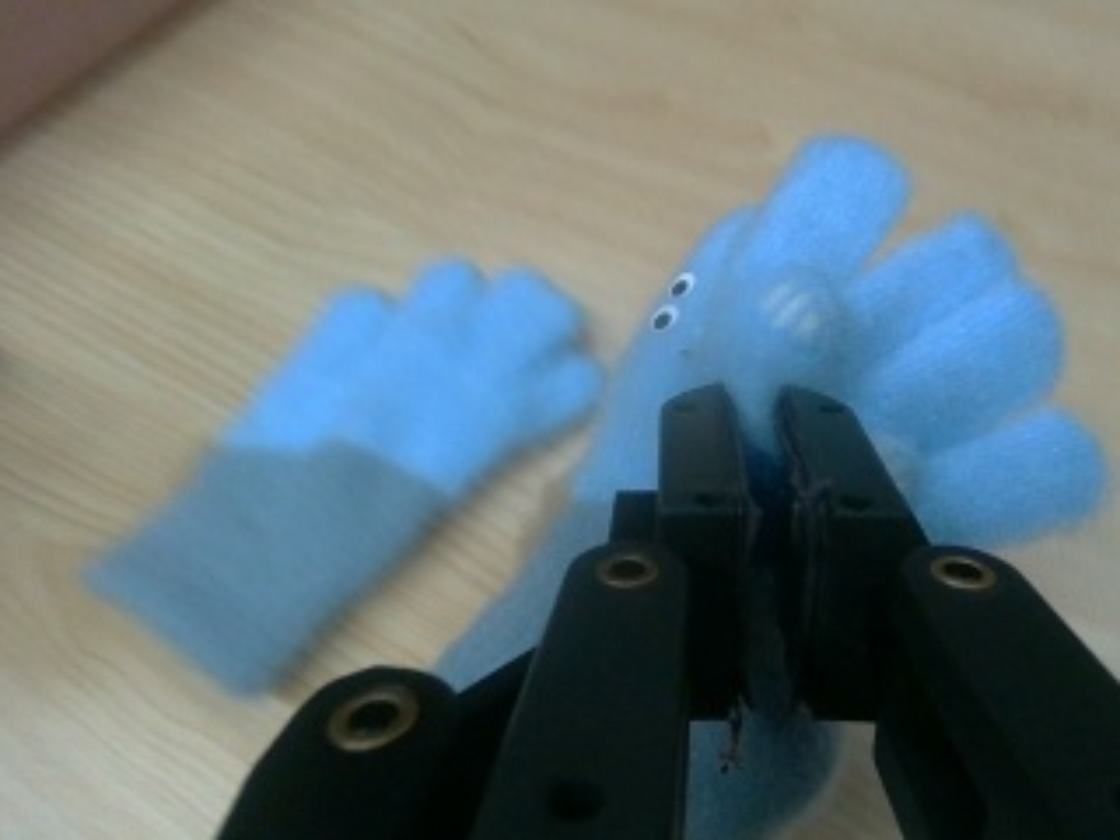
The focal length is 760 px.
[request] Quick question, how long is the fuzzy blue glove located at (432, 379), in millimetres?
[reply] 127 mm.
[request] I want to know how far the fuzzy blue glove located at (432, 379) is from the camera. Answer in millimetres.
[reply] 204 mm.
